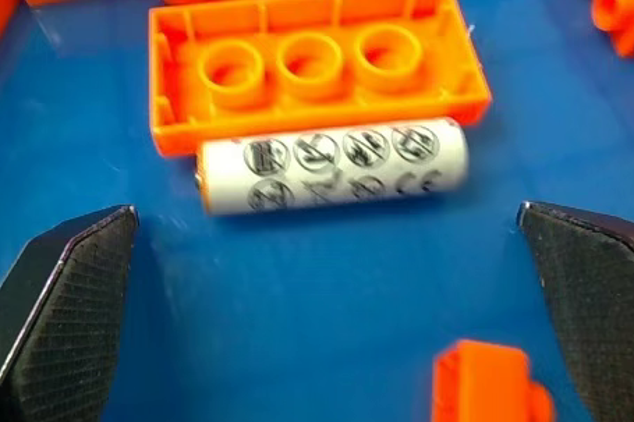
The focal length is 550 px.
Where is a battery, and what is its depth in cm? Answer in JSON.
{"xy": [397, 160], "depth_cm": 10.0}
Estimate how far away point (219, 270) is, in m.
0.103
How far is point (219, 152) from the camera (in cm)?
10.3
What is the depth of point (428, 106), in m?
0.106
